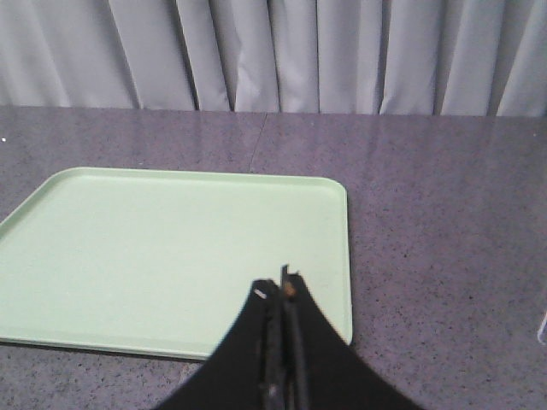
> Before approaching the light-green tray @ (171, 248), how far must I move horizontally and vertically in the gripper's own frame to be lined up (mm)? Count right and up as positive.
[-107, -132]
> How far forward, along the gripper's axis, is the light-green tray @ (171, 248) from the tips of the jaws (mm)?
287
